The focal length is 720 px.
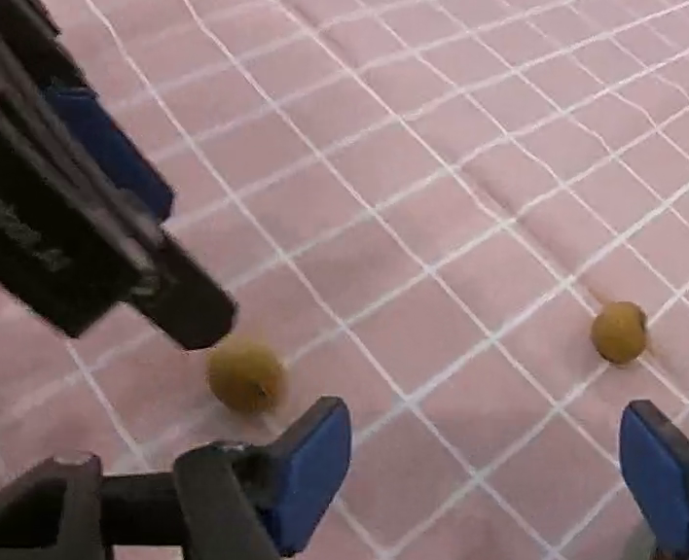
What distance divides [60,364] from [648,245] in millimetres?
270

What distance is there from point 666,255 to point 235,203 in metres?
0.21

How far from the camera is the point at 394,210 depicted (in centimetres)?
32.4

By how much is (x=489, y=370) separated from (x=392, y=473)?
6.0 cm

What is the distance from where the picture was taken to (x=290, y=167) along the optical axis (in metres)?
0.33

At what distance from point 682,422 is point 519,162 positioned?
0.15 meters

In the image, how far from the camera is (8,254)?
0.11 metres

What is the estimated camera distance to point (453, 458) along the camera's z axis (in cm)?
26.0

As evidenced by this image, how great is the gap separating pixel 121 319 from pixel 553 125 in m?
0.24

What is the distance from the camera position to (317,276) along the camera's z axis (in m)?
0.30

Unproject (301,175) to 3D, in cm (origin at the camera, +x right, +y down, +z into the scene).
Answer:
(-2.0, -4.7, 32.9)

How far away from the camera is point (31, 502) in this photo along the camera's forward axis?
85mm

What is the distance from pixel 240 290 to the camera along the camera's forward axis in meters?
0.29

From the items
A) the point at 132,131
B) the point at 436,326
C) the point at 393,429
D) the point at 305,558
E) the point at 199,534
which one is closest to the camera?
the point at 199,534

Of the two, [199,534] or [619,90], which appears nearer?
[199,534]

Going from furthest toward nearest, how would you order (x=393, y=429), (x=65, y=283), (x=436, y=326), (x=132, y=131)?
(x=132, y=131)
(x=436, y=326)
(x=393, y=429)
(x=65, y=283)

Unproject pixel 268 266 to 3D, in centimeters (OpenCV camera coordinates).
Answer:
(-3.1, -0.5, 29.9)

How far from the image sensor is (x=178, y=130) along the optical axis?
13.23 inches

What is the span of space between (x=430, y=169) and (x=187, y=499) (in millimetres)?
273

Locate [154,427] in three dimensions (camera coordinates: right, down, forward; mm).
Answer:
(-69, 52, 253)

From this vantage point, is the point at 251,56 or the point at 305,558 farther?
the point at 251,56

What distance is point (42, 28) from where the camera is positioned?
17.5 centimetres

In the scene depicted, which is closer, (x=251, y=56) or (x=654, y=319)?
(x=654, y=319)
